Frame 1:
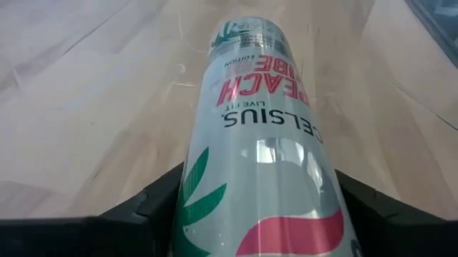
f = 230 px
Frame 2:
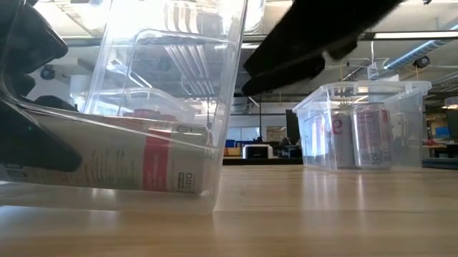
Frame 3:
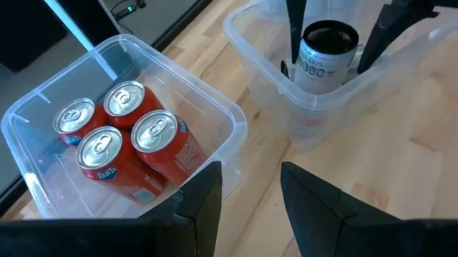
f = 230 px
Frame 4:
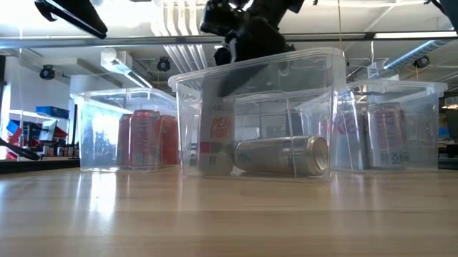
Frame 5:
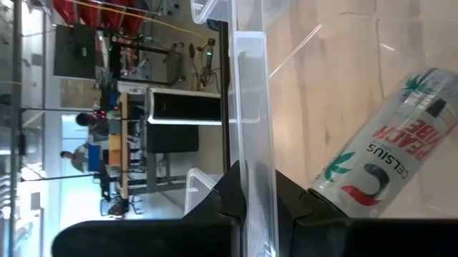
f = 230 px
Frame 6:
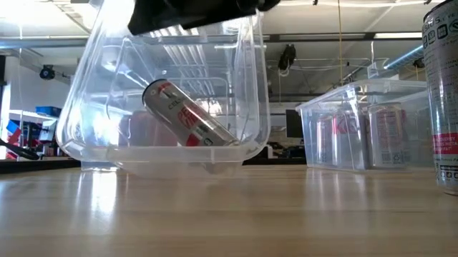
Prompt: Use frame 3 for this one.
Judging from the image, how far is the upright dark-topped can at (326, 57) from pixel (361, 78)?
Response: 4.3 centimeters

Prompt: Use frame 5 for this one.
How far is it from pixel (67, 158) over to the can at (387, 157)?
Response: 447.1 centimeters

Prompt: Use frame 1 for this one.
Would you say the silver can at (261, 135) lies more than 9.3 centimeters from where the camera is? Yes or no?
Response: No

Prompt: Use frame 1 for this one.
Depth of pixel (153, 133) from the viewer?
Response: 15.0 centimeters

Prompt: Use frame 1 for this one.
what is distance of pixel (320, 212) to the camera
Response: 6.2 centimeters

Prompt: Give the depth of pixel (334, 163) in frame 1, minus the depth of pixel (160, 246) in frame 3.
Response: 10.6 centimeters

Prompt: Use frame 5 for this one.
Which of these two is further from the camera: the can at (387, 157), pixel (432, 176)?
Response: Pixel (432, 176)

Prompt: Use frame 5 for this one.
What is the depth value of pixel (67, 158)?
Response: 368.1 centimeters

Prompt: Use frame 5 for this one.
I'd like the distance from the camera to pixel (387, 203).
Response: 17.9 centimeters

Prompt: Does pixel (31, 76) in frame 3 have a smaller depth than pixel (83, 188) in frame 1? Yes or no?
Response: No

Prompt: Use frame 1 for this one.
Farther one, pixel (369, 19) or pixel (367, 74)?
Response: Pixel (369, 19)

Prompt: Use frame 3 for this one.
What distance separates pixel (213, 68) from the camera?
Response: 46.8 centimeters

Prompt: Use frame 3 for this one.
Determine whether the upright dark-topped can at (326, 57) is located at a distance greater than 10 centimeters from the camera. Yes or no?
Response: Yes

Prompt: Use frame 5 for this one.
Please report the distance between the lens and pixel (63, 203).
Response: 368.4 centimeters

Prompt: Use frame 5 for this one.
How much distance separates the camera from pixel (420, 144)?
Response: 17.9 centimeters

